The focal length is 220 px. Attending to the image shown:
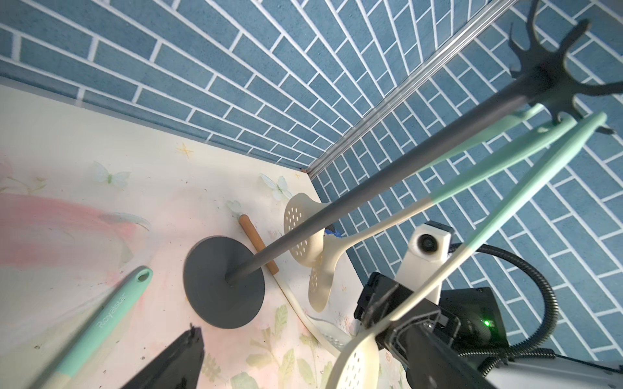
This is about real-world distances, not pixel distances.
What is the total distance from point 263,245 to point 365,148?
1.579ft

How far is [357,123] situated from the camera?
714 millimetres

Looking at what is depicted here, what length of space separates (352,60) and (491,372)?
0.57 m

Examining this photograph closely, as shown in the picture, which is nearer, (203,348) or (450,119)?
(203,348)

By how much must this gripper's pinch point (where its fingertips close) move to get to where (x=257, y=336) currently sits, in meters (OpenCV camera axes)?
(-0.073, 0.138, 0.249)

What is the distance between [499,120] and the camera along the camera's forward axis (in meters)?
0.15

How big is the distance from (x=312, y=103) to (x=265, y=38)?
7.95 inches

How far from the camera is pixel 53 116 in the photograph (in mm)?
287

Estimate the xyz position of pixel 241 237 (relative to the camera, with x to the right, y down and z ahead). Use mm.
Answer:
(-120, 53, 417)

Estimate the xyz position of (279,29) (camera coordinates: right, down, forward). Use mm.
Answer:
(-43, -289, 375)

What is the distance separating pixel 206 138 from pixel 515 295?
32.28 inches

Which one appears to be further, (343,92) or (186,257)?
(343,92)

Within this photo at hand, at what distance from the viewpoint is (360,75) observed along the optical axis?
547mm

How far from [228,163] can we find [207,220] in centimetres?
16.6

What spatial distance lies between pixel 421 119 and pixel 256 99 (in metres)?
0.47

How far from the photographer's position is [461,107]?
580 mm

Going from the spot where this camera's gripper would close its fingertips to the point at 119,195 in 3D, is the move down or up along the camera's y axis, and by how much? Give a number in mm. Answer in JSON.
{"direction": "up", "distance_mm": 67}

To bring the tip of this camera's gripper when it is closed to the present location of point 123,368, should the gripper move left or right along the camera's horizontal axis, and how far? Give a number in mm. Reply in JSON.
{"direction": "left", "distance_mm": 184}

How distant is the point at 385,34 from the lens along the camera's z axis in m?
0.47

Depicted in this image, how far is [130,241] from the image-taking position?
0.28 metres

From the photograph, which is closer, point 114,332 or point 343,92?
point 114,332

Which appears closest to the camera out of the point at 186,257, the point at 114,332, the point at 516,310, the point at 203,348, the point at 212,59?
the point at 114,332

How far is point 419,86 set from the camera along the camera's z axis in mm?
632

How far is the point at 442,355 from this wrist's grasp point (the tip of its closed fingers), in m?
0.05

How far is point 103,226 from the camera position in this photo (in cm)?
26.7

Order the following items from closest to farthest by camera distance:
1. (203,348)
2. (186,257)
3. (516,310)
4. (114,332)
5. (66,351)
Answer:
(66,351) → (114,332) → (203,348) → (186,257) → (516,310)

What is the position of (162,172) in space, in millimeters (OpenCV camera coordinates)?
(-235, -55, 362)
